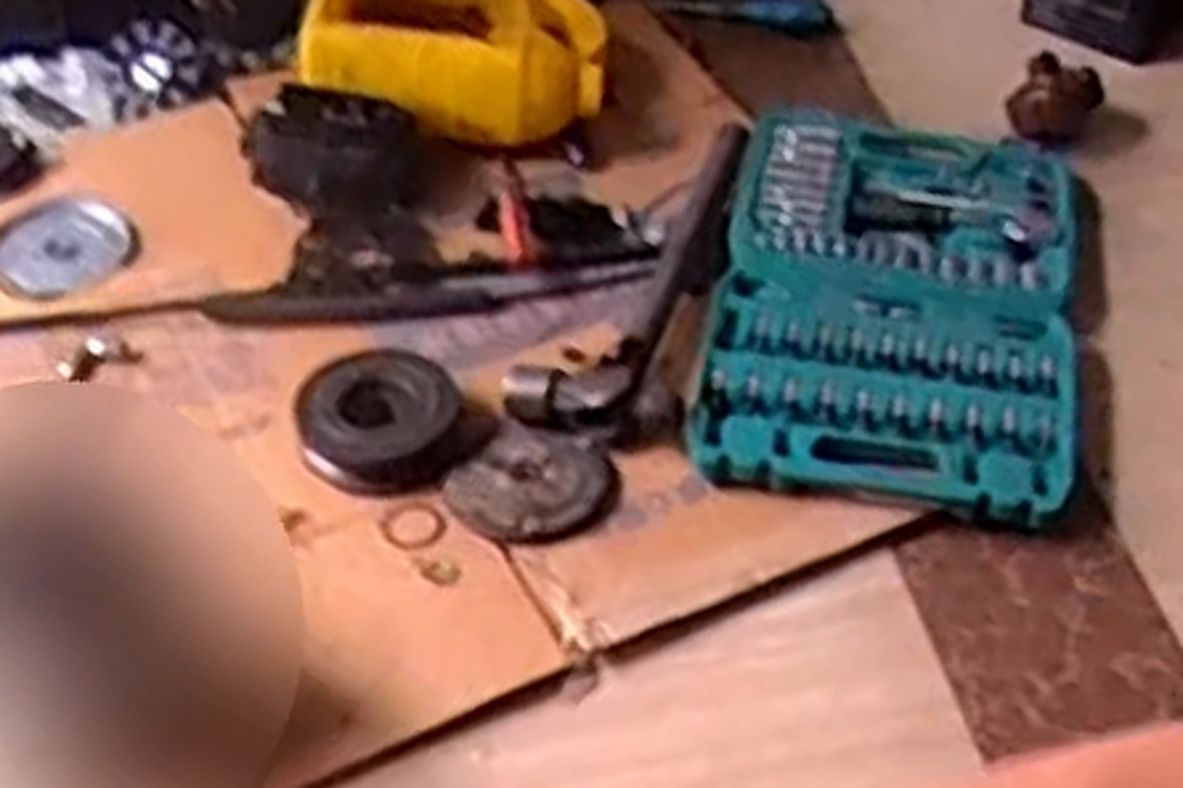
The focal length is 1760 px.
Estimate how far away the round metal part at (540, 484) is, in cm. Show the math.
Endpoints: (441, 485), (617, 484)
Physical span ≈ 11.3 cm
Apparent span = √((617 − 441)² + (485 − 484)²) = 176 px
Distance = focal length × physical span / apparent span = 1760 × 11.3 / 176 = 113.0 cm
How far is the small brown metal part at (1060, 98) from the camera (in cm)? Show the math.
Endpoints: (1085, 65), (1039, 144)
Physical span ≈ 7.5 cm
Apparent span = √((1085 − 1039)² + (144 − 65)²) = 91 px
Distance = focal length × physical span / apparent span = 1760 × 7.5 / 91 = 145.1 cm
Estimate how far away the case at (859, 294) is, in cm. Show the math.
Endpoints: (883, 124), (883, 496)
Physical span ≈ 26.9 cm
Apparent span = 496 − 124 = 372 px
Distance = focal length × physical span / apparent span = 1760 × 26.9 / 372 = 127.3 cm
